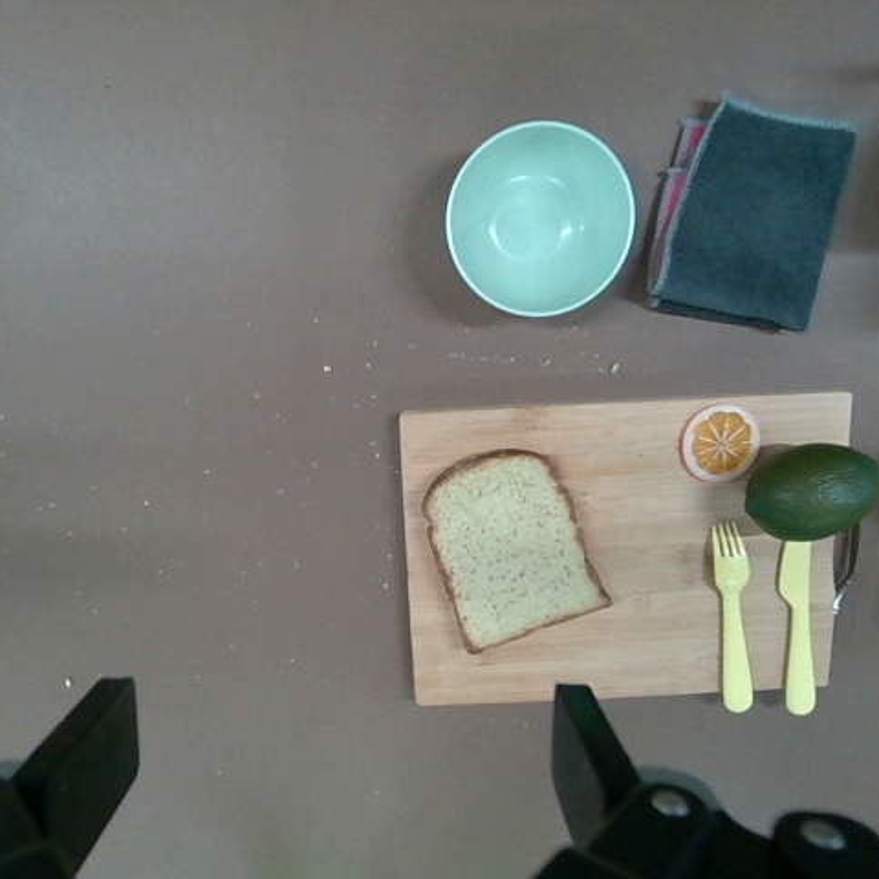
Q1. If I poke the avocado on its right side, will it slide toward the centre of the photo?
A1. yes

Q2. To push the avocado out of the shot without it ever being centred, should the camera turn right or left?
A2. left

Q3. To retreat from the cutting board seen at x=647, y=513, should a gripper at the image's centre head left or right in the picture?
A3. left

